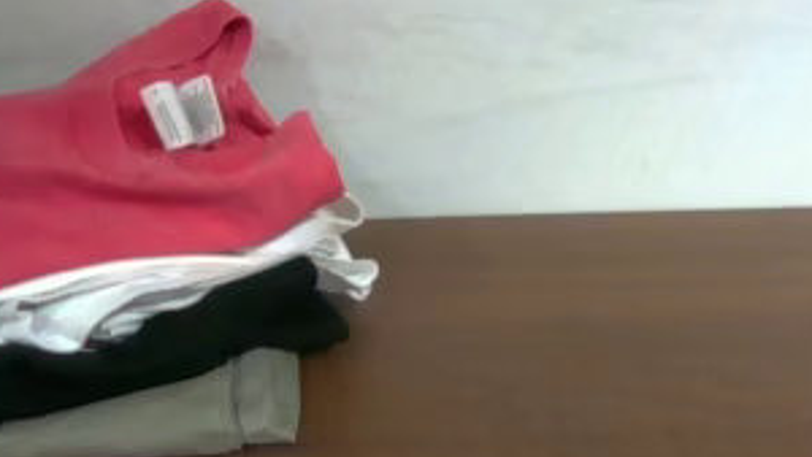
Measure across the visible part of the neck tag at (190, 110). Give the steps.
Physical size: about 3.4 cm
Edge pixels: (153, 122), (217, 102)
Size in the image = sqrt((217 - 153)^2 + (122 - 102)^2) = 67 px
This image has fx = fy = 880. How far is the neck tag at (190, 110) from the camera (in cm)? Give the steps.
Depth = focal length * physical size / size in the image = 880 * 3.4 / 67 = 44.7 cm
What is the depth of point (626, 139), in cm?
59.9
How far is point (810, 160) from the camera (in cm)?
60.9
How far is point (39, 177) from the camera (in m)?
0.41
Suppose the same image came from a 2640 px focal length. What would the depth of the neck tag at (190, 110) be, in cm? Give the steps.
Depth = focal length * physical size / size in the image = 2640 * 3.4 / 67 = 134.0 cm
